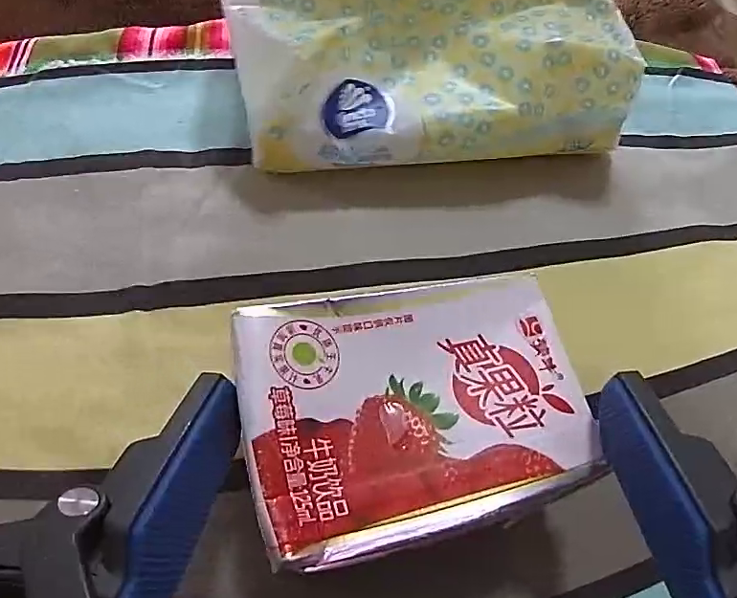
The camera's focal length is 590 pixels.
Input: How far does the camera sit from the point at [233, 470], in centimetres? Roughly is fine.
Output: 13 centimetres.
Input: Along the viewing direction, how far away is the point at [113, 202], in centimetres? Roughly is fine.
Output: Roughly 17 centimetres.
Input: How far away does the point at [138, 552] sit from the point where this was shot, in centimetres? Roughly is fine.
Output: 7 centimetres from the camera.
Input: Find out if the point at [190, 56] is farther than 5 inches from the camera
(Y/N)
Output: Y
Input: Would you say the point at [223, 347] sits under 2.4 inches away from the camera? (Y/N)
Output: N
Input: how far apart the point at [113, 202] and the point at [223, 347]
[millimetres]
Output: Around 61 millimetres, point to point.
